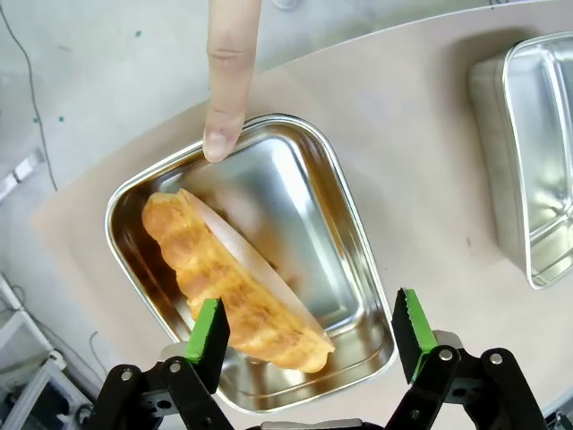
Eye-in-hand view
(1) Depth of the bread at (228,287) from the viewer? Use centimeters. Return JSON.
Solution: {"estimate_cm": 17}
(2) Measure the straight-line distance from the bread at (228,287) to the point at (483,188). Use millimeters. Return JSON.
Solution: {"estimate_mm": 203}
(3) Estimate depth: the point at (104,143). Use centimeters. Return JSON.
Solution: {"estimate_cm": 101}
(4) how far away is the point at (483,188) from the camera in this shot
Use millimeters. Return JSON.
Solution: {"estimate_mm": 223}
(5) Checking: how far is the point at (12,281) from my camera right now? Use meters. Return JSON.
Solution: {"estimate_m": 1.13}
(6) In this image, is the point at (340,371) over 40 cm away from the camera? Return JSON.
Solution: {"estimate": false}
